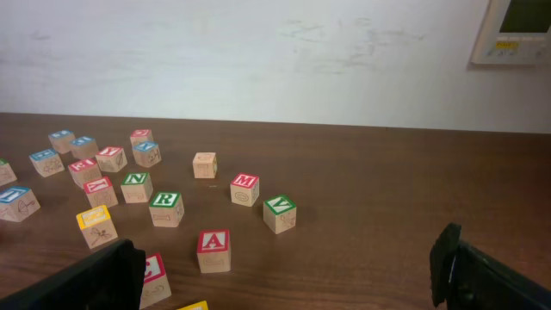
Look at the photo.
How much distance separates the camera from point column 297, row 102? Tell me briefly.
Answer:
Roughly 600 mm from the viewpoint.
Give me the range from the camera to point column 441, row 154. Tell me briefly.
Answer:
Roughly 506 mm.
Tell me which of point column 425, row 213 and point column 233, row 58 is more distant from the lens. Answer in a sentence.
Answer:
The more distant is point column 233, row 58.
At what distance from the camera does point column 406, row 147 appear? Answer in a sentence.
Answer:
It's roughly 529 mm from the lens.
Camera-to-point column 294, row 17 range? Tell me briefly.
Answer:
Close to 520 mm.
For this image, determine the depth of point column 330, row 65. Tell me briefly.
Answer:
Approximately 556 mm.
How far apart are point column 297, row 102 and point column 441, row 154 in real space, point to point? Tell me briefly.
Answer:
About 293 mm, straight-line.
